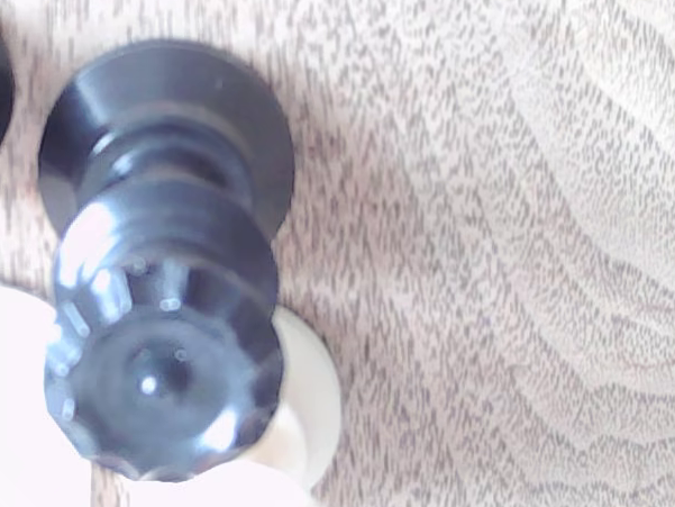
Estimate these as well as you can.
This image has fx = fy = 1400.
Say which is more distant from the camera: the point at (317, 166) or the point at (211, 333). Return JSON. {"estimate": "point at (317, 166)"}
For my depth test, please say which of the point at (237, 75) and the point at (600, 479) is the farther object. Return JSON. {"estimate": "point at (600, 479)"}
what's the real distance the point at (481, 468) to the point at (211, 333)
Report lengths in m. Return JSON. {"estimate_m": 0.070}
